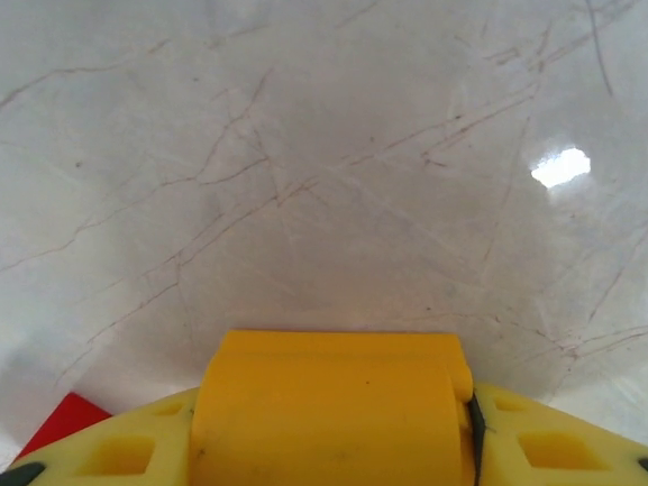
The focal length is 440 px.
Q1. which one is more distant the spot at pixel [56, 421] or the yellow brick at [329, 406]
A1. The spot at pixel [56, 421].

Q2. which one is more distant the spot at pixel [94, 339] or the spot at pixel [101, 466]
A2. The spot at pixel [94, 339].

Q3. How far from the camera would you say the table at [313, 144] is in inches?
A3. 2.9 inches.

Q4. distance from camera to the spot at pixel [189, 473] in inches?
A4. 2.7 inches.

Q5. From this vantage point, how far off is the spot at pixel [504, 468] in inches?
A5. 2.6 inches.

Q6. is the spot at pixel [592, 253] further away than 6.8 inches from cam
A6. No.

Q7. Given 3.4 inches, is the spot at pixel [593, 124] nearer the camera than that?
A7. Yes.

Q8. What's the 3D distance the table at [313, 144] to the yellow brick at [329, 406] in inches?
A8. 1.7 inches.

